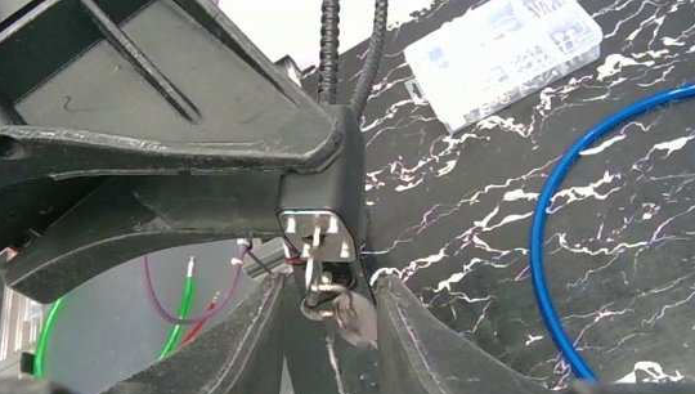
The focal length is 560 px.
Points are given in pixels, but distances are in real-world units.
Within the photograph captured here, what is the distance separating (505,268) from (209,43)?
19.13 inches

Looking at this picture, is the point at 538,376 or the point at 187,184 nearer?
the point at 187,184

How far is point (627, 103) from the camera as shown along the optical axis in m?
0.612

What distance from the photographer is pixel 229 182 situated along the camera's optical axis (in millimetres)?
174

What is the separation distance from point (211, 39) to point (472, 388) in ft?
0.376

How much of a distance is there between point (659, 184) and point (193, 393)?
58.6 cm

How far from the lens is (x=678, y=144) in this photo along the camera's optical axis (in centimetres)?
56.7

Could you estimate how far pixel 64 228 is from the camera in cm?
18.3

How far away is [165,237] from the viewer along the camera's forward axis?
17.8 centimetres

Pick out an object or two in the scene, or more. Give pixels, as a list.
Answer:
- black cable padlock (342, 193)
- small silver key (354, 318)

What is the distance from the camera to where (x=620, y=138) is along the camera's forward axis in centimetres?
59.6

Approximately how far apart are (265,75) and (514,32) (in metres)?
0.605

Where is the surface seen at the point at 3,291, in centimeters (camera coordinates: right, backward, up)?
(-58.2, -92.2, -16.0)

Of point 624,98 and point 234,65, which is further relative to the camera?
point 624,98

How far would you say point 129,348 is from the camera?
731 millimetres

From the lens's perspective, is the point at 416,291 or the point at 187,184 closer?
the point at 187,184

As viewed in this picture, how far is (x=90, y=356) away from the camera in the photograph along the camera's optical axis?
75.4 centimetres

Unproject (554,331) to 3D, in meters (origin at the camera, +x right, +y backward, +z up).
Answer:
(0.194, -0.523, -0.126)
